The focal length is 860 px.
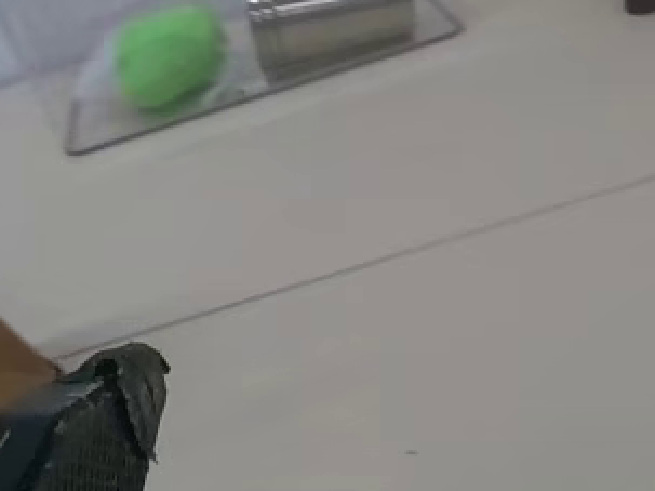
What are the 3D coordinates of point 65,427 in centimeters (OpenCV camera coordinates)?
(-2.3, 1.6, 7.7)

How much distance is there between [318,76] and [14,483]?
0.426 m

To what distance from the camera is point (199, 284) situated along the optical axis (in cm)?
33.1

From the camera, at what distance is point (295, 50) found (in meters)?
0.474

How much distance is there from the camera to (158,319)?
318mm

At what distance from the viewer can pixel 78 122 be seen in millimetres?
481

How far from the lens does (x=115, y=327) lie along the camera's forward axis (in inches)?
12.58

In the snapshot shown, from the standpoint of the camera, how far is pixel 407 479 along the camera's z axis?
217mm

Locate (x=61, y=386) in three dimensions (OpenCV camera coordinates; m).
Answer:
(-0.027, 0.014, 0.088)

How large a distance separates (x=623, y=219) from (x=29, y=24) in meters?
0.326

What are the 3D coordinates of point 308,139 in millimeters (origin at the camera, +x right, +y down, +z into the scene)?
(-9, -51, 417)

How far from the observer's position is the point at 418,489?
213 mm

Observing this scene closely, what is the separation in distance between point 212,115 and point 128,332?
192 millimetres

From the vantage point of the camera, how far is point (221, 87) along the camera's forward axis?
47.8cm

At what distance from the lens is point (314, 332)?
0.286 metres
